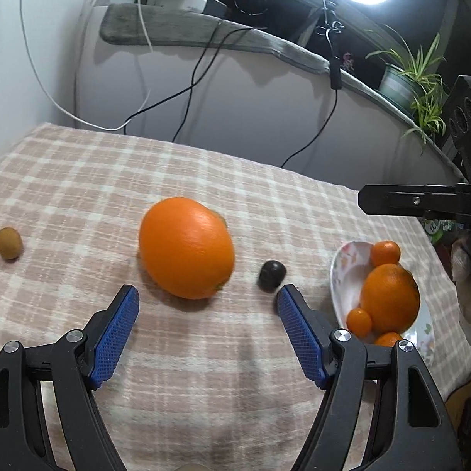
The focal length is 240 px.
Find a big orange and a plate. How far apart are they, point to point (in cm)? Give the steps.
Big orange: at (184, 239), depth ≈ 14.4 cm
Plate: at (351, 266), depth ≈ 21.9 cm
Gap in the image plane ≈ 17.1 cm
Depth gap = 21.9 - 14.4 = 7.5 cm
Distance = √(gap in the image plane² + depth gap²) = √(17.1² + 7.5²) = 18.7 cm
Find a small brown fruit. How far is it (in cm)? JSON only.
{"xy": [8, 238], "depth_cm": 13.8}
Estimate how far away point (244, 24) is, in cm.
34.1
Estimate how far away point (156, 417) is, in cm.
10.8
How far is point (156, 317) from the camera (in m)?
0.156
